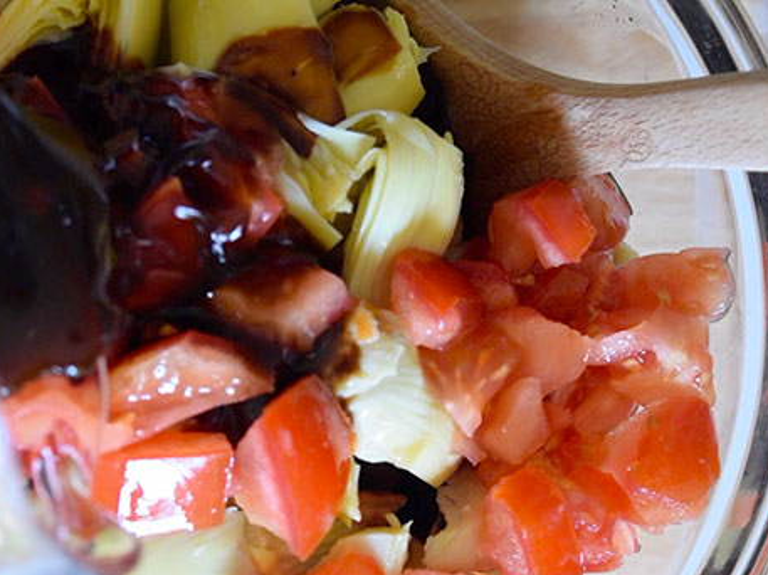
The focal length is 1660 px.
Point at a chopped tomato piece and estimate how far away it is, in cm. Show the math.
Location: (296, 464)
Edge pixels: (291, 550), (311, 375)
Apparent size = sqrt((311 - 291)^2 + (550 - 375)^2) = 176 px
Real size: about 2.9 cm
Distance from the camera = focal length * real size / apparent size = 1660 * 2.9 / 176 = 27.4 cm
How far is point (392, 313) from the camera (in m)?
0.28
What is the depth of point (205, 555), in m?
0.29
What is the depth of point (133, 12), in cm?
28.4
